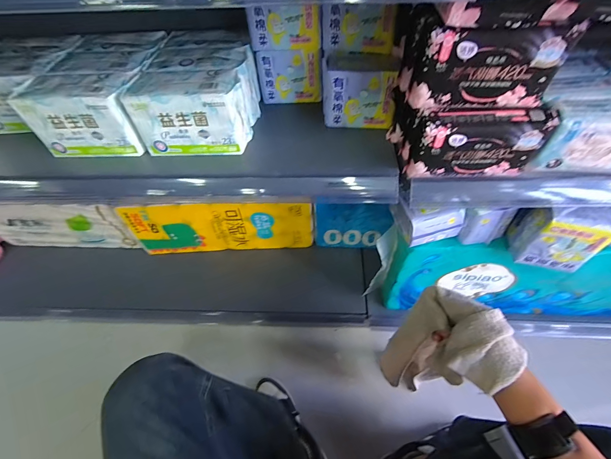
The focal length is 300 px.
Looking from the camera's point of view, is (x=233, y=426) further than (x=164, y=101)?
Yes

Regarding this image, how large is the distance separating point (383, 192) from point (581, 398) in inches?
73.72

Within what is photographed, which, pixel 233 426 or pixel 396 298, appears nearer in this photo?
pixel 233 426

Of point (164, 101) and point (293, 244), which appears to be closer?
point (164, 101)

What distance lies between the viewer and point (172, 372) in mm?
462

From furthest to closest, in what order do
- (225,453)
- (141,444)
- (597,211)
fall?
(597,211) > (225,453) > (141,444)

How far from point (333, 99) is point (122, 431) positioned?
0.588 metres

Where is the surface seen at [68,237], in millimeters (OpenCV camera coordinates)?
(-776, 28, 978)

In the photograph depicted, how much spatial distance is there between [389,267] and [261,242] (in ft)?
1.304

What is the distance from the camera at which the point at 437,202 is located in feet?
1.729

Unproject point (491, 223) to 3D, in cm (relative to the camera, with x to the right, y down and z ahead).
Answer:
(35.0, -1.0, 56.2)

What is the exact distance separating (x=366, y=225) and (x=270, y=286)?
15.07 inches

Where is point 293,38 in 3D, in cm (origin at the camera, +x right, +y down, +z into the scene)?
(-2.0, -32.6, 51.2)

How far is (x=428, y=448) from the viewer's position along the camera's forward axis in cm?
68.5

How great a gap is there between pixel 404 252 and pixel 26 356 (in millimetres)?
1813

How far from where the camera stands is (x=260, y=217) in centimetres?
85.8

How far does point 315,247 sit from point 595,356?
1.475 m

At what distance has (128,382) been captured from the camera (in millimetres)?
466

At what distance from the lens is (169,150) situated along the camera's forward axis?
515mm

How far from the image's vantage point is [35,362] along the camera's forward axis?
144.0cm

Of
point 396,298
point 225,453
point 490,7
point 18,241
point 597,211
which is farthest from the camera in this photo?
point 18,241

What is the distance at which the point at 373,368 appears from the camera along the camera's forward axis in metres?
0.913

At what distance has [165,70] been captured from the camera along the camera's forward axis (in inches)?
19.20
